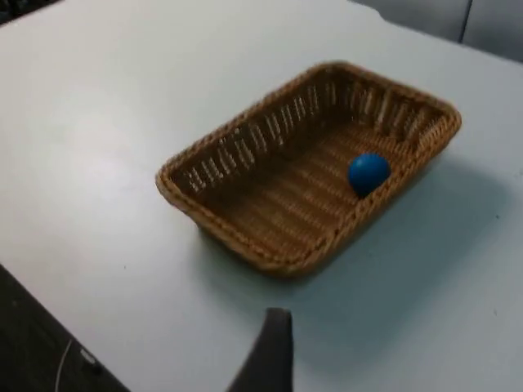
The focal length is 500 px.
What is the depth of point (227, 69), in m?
0.747
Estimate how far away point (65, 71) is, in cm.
76.3
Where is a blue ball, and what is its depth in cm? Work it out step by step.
Location: (369, 169)
Edge pixels: (350, 184), (384, 159)
Span in pixels = √((384 - 350)² + (184 - 159)²) = 42 px
True span ≈ 4.3 cm
Distance = focal length × true span / span in pixels = 500 × 4.3 / 42 = 51.2 cm
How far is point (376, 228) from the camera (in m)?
0.518
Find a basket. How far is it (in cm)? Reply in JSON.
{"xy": [262, 183], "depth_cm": 56.4}
